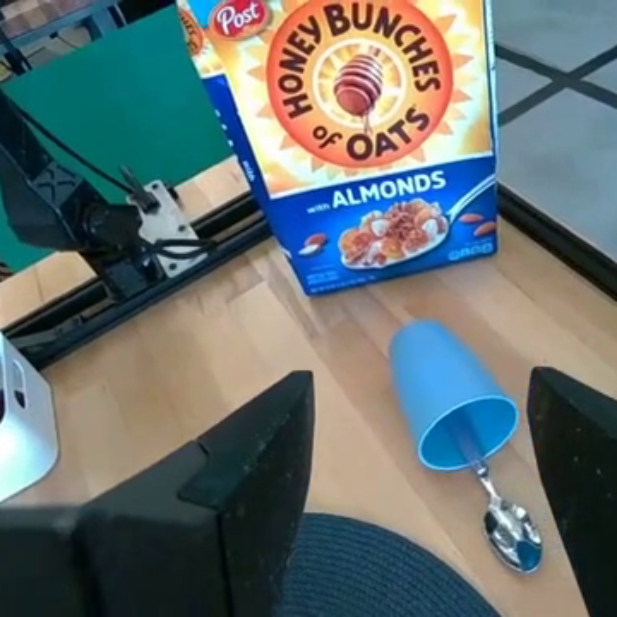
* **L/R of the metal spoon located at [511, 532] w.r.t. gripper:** right
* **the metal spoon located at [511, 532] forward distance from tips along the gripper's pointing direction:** 203 millimeters
